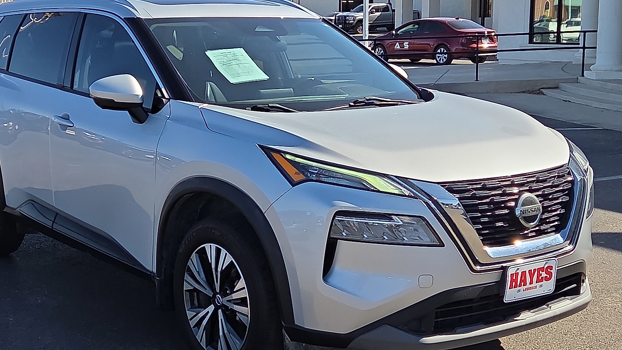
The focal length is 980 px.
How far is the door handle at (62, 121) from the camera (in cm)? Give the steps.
Edge pixels: (53, 120), (71, 120)
Actual span: about 9.6 cm
Span in the image = 71 - 53 = 18 px
Distance from the camera = focal length * actual span / span in the image = 980 * 9.6 / 18 = 522.7 cm
